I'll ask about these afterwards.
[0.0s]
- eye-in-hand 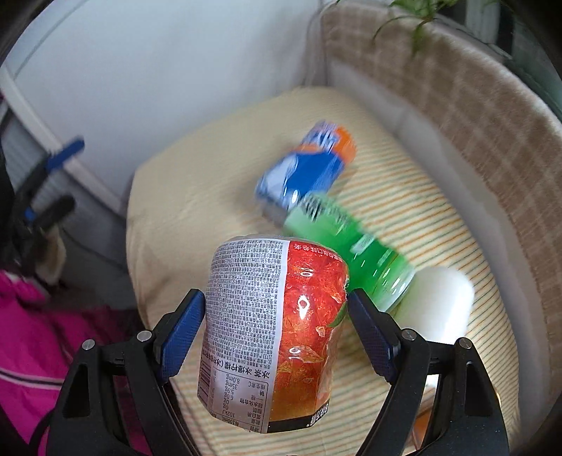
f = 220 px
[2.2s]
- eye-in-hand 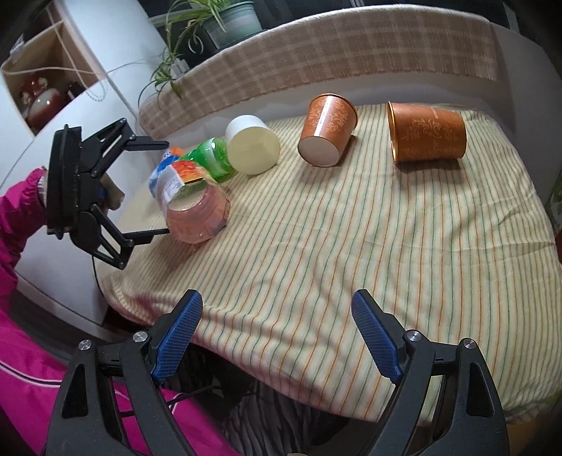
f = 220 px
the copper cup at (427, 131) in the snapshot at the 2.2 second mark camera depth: 0.155 m
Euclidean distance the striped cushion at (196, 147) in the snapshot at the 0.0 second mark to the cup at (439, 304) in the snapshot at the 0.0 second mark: 0.398 m
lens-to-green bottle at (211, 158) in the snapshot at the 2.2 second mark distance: 0.304 m
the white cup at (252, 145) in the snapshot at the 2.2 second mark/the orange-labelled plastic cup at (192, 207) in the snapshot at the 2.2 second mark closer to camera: the orange-labelled plastic cup
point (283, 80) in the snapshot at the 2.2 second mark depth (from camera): 0.348 m
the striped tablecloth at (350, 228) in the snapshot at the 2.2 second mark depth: 0.192 m
